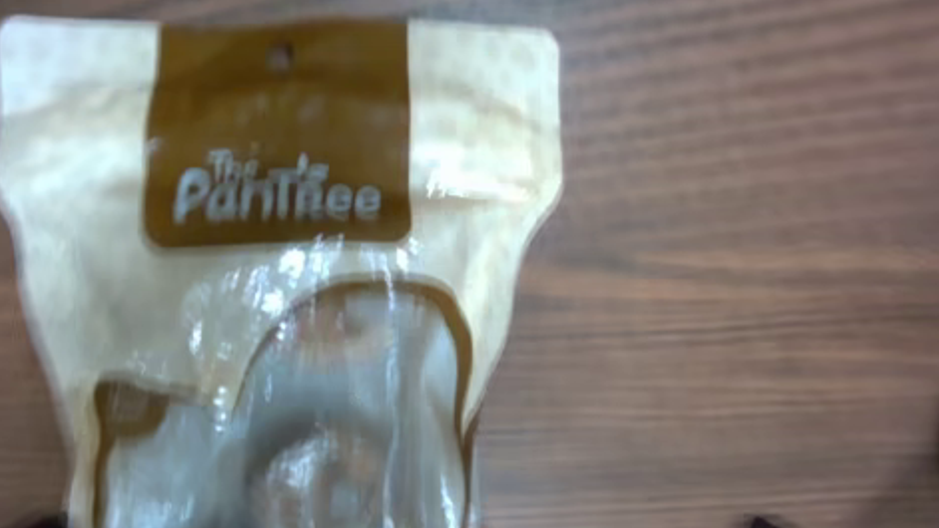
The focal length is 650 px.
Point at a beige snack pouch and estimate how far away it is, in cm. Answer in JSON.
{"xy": [276, 188], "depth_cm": 16.9}
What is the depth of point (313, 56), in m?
0.175
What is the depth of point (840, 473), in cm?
22.7
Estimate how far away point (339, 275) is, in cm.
17.2
